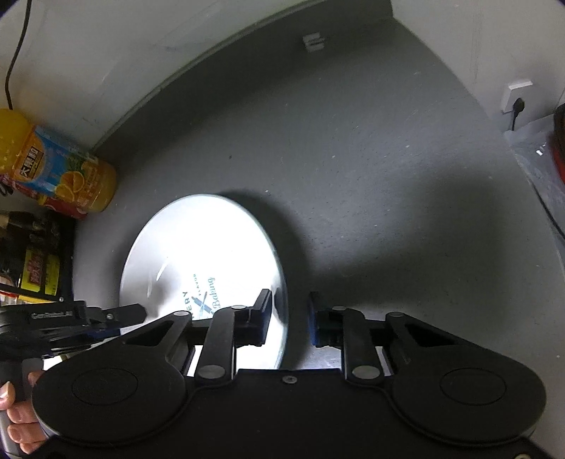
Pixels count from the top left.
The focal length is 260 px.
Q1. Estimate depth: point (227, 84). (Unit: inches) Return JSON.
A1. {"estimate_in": 9.3}

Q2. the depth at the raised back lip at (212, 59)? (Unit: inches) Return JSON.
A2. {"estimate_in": 10.5}

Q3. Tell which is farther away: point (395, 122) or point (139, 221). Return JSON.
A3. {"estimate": "point (139, 221)"}

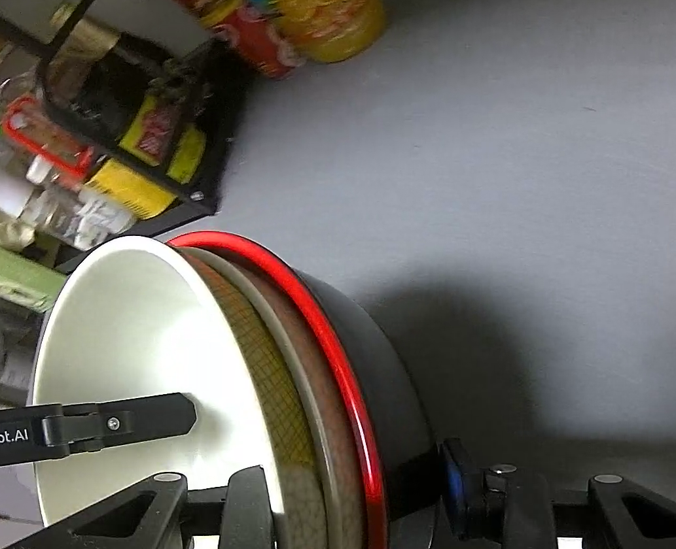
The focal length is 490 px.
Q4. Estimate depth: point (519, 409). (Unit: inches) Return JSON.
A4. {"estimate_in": 7.6}

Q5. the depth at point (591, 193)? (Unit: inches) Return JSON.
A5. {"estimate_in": 8.3}

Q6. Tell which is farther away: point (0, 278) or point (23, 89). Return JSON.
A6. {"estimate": "point (0, 278)"}

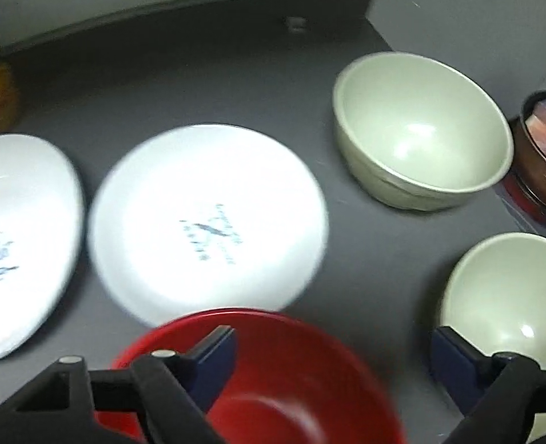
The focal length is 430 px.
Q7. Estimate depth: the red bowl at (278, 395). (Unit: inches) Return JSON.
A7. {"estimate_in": 9.7}

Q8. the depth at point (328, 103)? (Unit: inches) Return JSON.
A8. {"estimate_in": 16.1}

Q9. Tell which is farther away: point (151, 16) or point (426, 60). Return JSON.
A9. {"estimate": "point (151, 16)"}

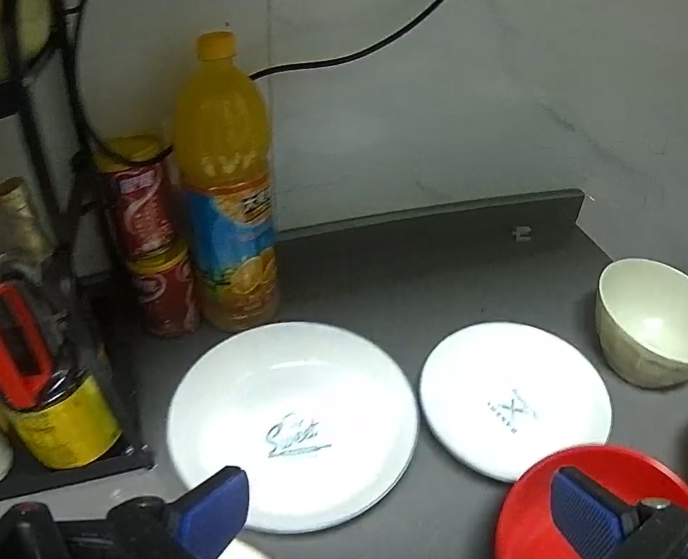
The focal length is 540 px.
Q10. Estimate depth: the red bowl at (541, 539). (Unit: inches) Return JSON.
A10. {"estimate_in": 13.1}

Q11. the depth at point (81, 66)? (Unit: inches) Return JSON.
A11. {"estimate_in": 15.4}

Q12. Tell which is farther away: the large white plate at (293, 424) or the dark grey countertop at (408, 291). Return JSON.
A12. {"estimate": "dark grey countertop"}

